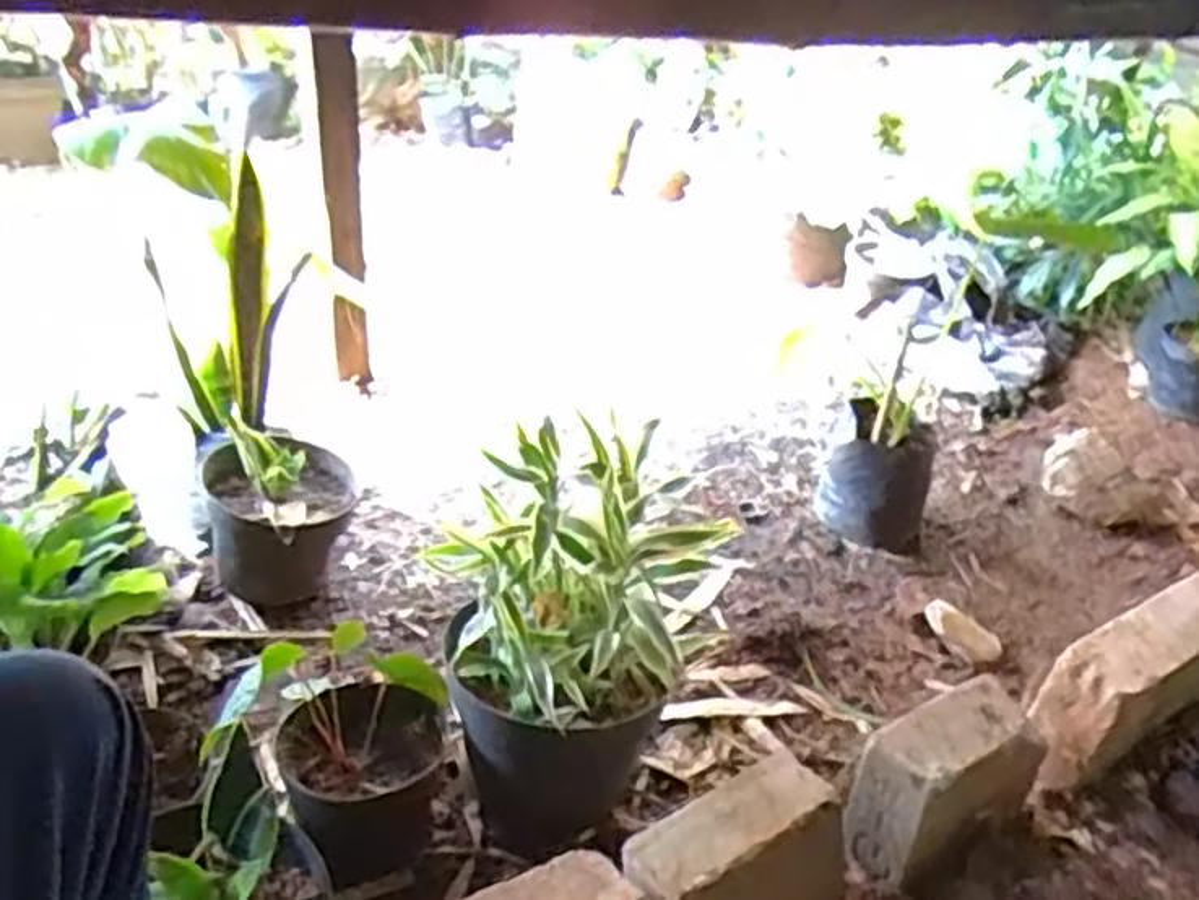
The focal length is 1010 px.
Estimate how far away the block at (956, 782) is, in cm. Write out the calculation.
Edges: (850, 869), (1036, 728)
Physical size ~ 21.7 cm
Apparent size = sqrt((1036 - 850)**2 + (869 - 728)**2) = 233 px
Distance = focal length * physical size / apparent size = 1010 * 21.7 / 233 = 94.1 cm
